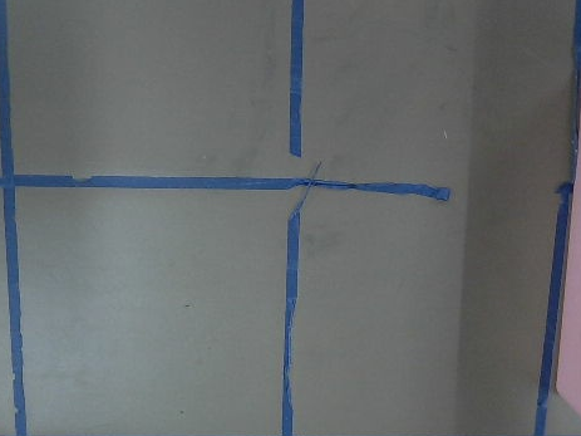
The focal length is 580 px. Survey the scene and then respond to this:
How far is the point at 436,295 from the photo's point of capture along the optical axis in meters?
0.525

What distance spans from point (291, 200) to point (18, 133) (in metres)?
0.238

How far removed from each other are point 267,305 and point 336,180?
0.126m

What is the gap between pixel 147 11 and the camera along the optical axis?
0.482 m

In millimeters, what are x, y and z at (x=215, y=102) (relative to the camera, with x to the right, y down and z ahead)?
(-63, -97, 495)

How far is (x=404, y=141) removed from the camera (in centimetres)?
50.8

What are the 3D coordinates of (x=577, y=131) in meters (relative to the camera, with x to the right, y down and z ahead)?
(0.247, -0.074, 0.515)

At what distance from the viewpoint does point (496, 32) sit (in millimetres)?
502

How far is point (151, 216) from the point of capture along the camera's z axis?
0.502 m

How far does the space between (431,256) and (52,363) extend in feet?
1.156

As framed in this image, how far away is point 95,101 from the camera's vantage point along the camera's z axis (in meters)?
0.488

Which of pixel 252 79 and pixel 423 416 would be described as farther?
pixel 423 416

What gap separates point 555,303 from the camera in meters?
0.533

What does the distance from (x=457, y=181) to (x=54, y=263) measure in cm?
35.8

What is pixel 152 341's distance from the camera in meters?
0.515

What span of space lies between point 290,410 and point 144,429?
0.444 ft

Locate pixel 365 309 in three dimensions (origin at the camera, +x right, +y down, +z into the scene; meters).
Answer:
(0.067, 0.082, 0.523)

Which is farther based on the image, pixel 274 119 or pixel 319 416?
pixel 319 416

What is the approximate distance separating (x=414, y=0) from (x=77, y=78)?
28.6 centimetres

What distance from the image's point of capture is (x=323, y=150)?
504 mm

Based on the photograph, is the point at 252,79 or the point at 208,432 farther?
the point at 208,432
